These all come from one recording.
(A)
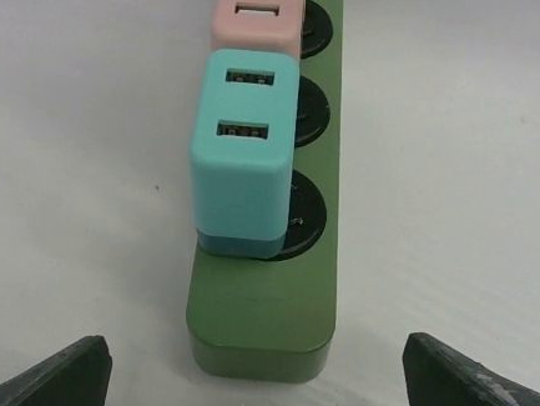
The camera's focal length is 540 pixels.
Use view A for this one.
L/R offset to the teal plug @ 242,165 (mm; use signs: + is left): +3
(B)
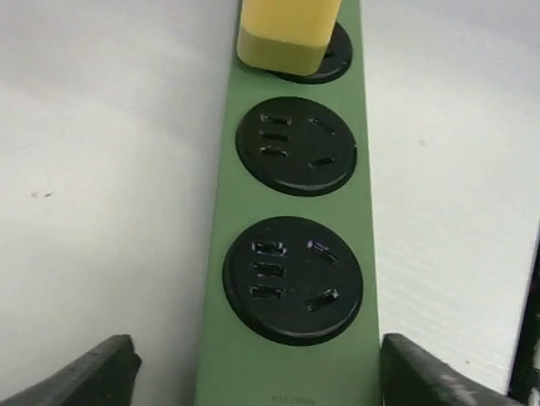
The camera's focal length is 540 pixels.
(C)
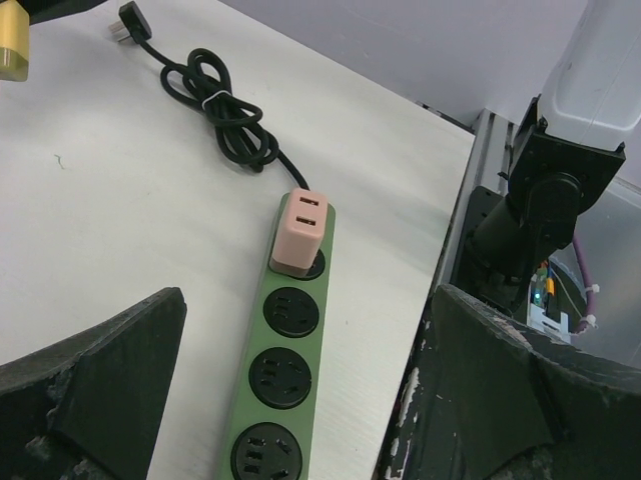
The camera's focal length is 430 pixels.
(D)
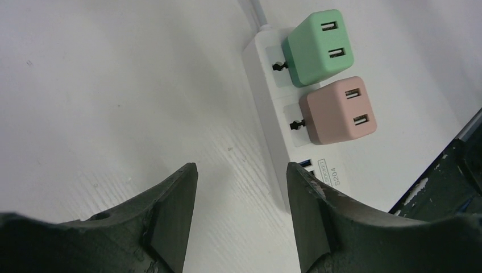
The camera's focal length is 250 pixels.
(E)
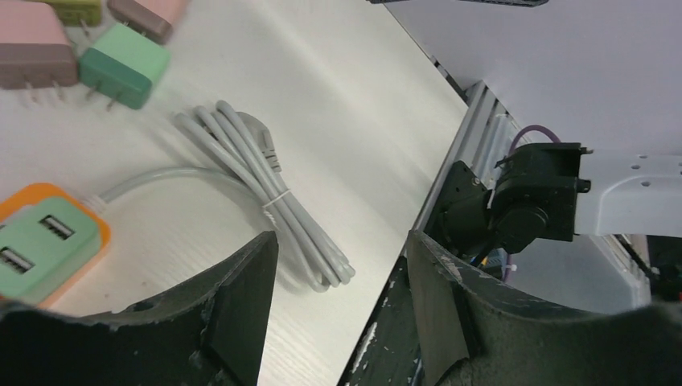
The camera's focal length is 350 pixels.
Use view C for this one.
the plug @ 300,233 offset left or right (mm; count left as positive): +5
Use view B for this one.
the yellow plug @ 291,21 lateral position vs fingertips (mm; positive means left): -10
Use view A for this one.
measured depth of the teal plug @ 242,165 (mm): 129
